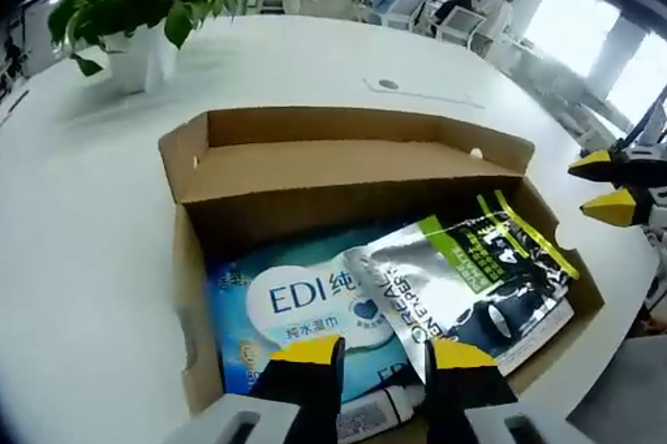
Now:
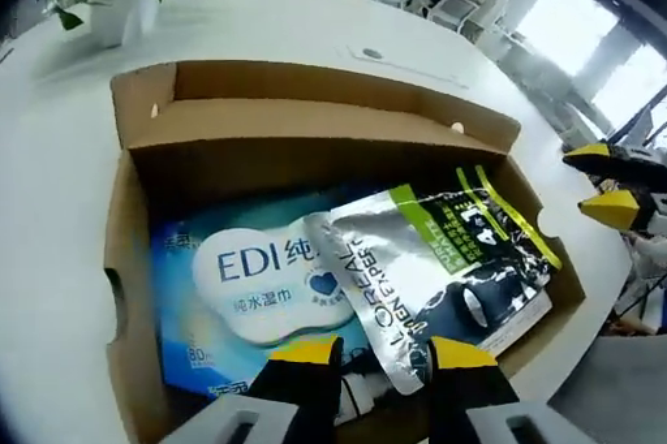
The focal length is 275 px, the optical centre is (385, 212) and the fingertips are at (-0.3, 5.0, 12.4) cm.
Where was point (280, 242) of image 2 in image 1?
[325, 276]
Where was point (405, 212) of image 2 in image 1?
[433, 241]
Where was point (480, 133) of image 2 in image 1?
[497, 157]
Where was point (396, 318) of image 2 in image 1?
[430, 335]
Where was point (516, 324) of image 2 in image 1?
[539, 333]
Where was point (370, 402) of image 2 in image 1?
[410, 411]
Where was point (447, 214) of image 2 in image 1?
[471, 239]
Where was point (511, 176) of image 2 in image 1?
[528, 196]
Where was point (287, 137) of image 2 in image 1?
[323, 185]
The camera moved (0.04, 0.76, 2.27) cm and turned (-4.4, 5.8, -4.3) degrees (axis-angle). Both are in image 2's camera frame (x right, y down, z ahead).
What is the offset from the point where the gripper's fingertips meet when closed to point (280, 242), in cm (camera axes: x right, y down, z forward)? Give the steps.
Same point in image 1: (325, 276)
Lens distortion: too large to triangulate
Estimated depth ≈ 15.4 cm
Right of the camera ≈ -6.2 cm
Down from the camera ≈ 1.8 cm
From the fingertips = (right, down, depth) - fingertips = (-6.2, 1.8, 15.4) - (-0.3, 5.0, 12.4) = (-5.9, -3.2, 3.0) cm
If I closed now, would that point be between the fingertips? no
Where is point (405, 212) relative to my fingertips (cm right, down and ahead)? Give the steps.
Same point in image 1: (433, 241)
Lens distortion: small
Without the rotation = (433, 241) rotated by (4.4, -5.8, 4.3) degrees = (403, 222)
Disparity in y = 222 - 212 = 10 px
Pixels from centre = 222 - 212 = 10 px
Depth = (focal length * move down - pixels from centre * move ahead) / disparity = (275 * 0.76 - 10 * 2.27) / 10 = (209 - 22.7) / 10 = 186.3 / 10 = 18.6 cm
Right of the camera = (x - centre x) * depth / focal length = (405 - 385) * 18.6 / 275 = 1.4 cm
Down from the camera = (y - centre y) * depth / focal length = (212 - 212) * 18.6 / 275 = 0.0 cm
From the fingertips = (right, down, depth) - fingertips = (1.4, 0.0, 18.6) - (-0.3, 5.0, 12.4) = (1.7, -5.0, 6.2) cm
If I closed now, would that point be between the fingertips? no
